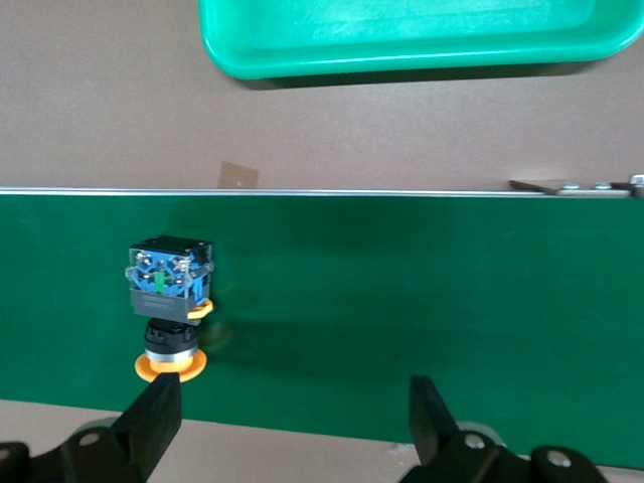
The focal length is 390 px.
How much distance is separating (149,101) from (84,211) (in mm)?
100

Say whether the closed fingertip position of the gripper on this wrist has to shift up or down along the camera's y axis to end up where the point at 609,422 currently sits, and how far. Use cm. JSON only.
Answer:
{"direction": "down", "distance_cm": 3.8}

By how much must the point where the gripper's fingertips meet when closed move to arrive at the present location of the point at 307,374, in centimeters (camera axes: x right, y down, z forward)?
(0.1, 1.8, 6.6)

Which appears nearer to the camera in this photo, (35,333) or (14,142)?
(35,333)

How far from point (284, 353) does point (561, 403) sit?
15.6 centimetres

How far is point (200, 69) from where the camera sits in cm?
26.8

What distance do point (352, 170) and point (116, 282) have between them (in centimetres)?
16.7

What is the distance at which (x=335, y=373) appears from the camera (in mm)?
226

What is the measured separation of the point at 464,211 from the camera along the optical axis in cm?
19.3

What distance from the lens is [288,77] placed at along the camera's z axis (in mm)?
260

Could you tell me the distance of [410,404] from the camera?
0.483 feet

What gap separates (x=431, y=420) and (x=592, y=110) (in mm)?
223

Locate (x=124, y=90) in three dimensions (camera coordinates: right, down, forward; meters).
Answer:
(-0.146, -0.112, 0.281)

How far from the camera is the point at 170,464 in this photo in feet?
1.19

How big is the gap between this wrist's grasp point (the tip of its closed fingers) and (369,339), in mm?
65

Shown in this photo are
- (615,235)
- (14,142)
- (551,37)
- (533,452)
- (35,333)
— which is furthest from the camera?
(14,142)

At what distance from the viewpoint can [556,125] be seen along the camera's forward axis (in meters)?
0.24

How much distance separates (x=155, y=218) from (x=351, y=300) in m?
0.12

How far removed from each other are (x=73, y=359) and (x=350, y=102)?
0.821 ft

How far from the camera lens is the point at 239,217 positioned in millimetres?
212

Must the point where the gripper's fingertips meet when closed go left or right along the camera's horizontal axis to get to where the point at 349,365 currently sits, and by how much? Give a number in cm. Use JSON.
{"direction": "right", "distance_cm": 2.5}

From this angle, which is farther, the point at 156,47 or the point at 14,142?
the point at 14,142

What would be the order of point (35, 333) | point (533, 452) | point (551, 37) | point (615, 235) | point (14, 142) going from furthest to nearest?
point (14, 142) > point (35, 333) > point (551, 37) > point (615, 235) > point (533, 452)

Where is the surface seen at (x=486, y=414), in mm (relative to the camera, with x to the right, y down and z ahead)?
(92, 97, 219)

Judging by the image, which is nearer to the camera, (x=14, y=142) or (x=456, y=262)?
(x=456, y=262)

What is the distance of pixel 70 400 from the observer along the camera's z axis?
0.867ft

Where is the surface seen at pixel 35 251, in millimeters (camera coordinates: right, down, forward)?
(-179, 5, 239)
